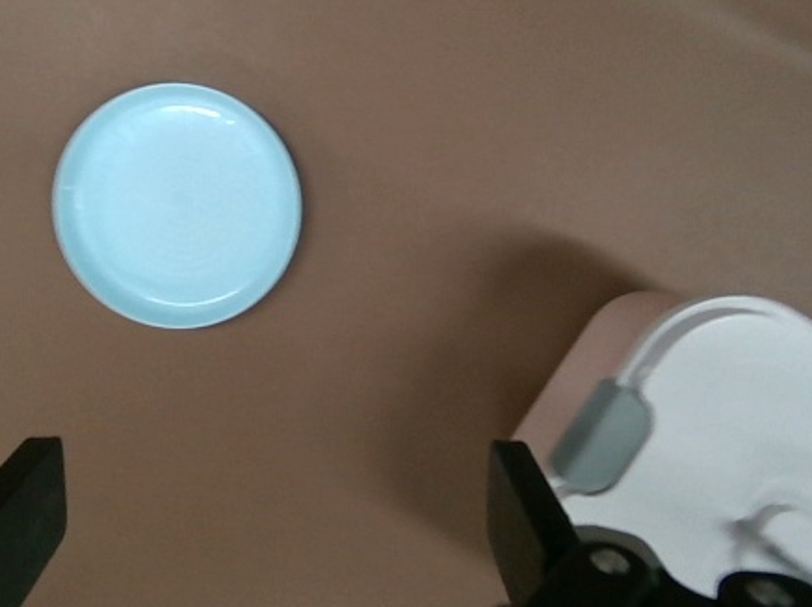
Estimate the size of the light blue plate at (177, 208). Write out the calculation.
True size ≈ 18.7 cm
Edge pixels: (52, 206), (300, 206)
Size in the image = 300 − 52 = 248 px
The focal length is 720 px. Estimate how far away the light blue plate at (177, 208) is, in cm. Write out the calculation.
Distance = focal length × true size / size in the image = 720 × 18.7 / 248 = 54.3 cm
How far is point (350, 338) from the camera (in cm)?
56.6
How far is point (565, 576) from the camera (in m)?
0.103
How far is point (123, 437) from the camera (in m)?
0.579
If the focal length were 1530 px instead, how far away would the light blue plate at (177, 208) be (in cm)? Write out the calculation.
Distance = focal length × true size / size in the image = 1530 × 18.7 / 248 = 115.4 cm
